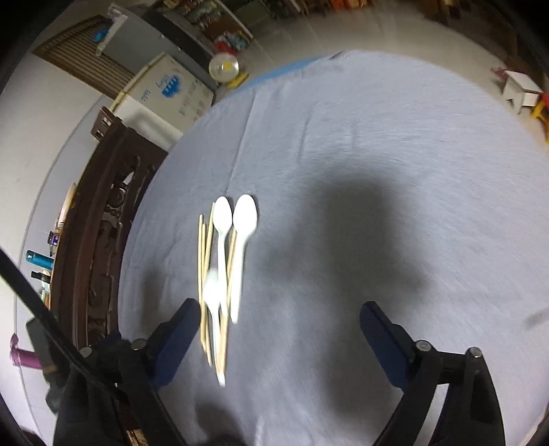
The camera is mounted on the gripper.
depth at the cabinet at (96, 240): 41.3 centimeters.
the spoons at (245, 214) depth value: 24.6 centimeters.
farther object (the bench at (377, 154) | the point at (336, 409)): The bench at (377, 154).
range the cabinet at (96, 240) to the point at (336, 409): 62.8 centimeters.
nearer of the point at (372, 364) and the point at (252, 105): The point at (372, 364).
measured depth of the point at (134, 304): 36.1 centimeters.
viewer distance to the point at (116, 235): 48.2 centimeters.
